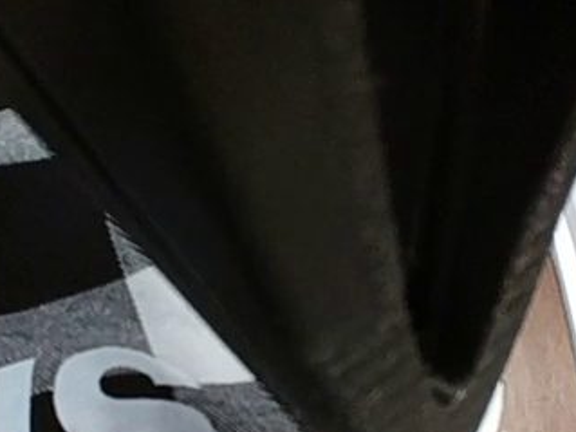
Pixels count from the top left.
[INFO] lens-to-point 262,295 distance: 4.0 cm.
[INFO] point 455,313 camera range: 6.2 cm.
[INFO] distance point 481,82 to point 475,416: 3.7 cm.
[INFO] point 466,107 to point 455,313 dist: 2.1 cm.
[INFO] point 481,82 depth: 5.9 cm.
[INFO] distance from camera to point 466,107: 6.0 cm.
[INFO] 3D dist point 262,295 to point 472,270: 2.9 cm.
